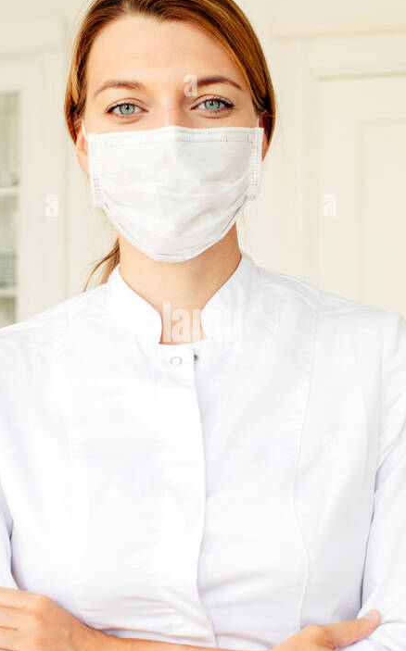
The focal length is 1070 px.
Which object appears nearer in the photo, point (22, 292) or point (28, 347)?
point (28, 347)

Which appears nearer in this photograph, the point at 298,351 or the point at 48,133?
the point at 298,351

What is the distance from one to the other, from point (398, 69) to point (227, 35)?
186 cm

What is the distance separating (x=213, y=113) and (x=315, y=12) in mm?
1888

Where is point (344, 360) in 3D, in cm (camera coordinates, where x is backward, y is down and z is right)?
(-113, 4, 15)

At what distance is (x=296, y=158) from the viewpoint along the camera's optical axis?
9.75 ft

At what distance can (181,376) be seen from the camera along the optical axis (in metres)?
1.14

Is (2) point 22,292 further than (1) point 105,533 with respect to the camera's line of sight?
Yes

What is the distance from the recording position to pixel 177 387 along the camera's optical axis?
1.13 m

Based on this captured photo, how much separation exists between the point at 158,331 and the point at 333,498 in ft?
0.86

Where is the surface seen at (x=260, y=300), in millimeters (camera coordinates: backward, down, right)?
(-1191, -27, 63)

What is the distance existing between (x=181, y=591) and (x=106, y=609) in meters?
0.09

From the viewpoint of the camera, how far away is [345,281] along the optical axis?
294 cm

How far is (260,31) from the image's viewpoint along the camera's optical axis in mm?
2996

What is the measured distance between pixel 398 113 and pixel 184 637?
6.96ft

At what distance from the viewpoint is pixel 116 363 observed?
3.81 feet

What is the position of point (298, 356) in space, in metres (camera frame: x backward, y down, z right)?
(-1.15, 0.03, 0.10)

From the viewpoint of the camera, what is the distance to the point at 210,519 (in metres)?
1.07

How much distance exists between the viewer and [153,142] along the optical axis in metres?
1.14

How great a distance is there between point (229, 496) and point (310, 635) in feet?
0.52

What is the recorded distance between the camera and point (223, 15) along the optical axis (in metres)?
1.14
